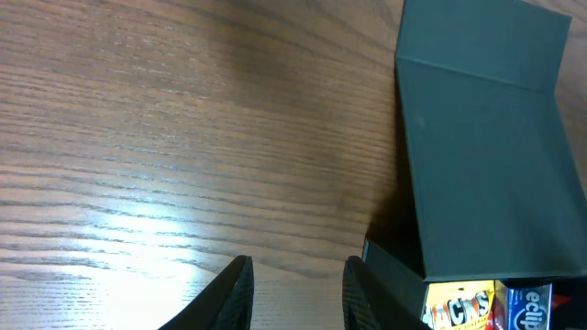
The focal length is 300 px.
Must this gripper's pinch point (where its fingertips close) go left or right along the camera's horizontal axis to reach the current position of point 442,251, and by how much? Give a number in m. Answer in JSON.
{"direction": "right", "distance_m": 0.105}

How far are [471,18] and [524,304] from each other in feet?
0.850

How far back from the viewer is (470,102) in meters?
0.269

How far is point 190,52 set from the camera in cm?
21.0

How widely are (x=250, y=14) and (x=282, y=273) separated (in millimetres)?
211

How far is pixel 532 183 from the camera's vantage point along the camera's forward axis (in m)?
0.264

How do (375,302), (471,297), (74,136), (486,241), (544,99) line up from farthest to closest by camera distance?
1. (544,99)
2. (471,297)
3. (486,241)
4. (74,136)
5. (375,302)

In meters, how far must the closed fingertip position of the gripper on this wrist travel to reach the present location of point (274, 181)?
0.151

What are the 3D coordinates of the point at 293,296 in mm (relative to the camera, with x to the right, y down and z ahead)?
(-2, 118, 268)

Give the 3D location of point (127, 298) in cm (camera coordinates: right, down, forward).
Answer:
(-13.0, 10.2, 22.6)

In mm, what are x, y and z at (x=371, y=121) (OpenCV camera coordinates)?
(65, -38, 260)

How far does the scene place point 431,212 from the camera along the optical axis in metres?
0.219

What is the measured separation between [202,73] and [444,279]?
0.733 ft

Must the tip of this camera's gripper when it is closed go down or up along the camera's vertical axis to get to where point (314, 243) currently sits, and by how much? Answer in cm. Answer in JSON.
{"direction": "down", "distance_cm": 3.6}

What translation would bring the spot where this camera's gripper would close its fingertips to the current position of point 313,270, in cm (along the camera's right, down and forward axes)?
(1.6, 6.2, 17.4)

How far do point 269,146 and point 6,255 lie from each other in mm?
193

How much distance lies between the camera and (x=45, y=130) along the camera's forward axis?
193 millimetres

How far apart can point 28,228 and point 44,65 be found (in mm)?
109

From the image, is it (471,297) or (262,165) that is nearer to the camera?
(262,165)

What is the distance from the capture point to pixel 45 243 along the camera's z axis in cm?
20.4

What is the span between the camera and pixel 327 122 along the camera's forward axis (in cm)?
24.9

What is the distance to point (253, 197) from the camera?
241mm

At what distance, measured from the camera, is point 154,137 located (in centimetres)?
21.2

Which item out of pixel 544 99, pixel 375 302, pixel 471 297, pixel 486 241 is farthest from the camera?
pixel 544 99

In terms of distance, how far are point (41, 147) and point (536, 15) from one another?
43.9 centimetres

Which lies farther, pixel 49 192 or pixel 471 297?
pixel 471 297

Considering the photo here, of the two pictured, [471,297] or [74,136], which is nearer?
[74,136]
